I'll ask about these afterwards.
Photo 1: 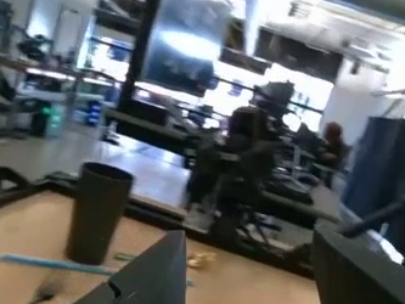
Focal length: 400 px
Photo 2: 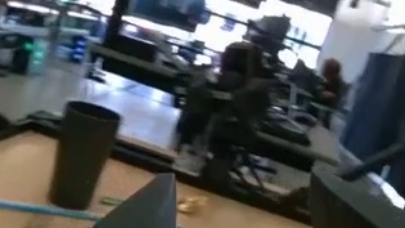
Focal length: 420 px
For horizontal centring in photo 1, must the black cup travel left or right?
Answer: right
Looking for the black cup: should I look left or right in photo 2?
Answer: left
